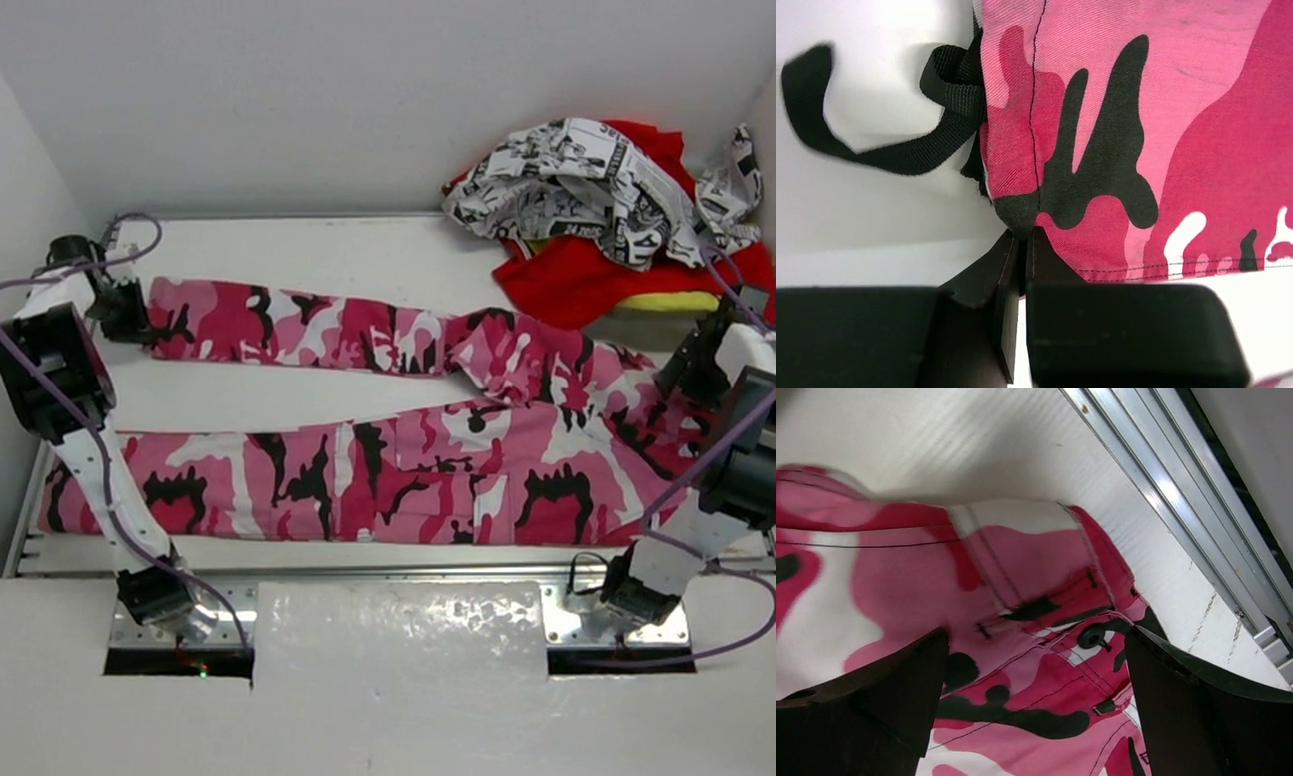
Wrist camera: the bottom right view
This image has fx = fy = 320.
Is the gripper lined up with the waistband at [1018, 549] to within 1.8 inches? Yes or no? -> Yes.
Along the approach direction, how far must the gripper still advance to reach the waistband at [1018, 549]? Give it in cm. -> 3.4 centimetres more.
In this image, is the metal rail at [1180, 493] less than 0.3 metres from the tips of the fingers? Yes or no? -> Yes.
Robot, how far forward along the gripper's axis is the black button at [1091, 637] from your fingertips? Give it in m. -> The black button at [1091, 637]: 0.022 metres.
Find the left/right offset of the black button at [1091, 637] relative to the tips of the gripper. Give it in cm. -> For the black button at [1091, 637]: 3.7 centimetres right.
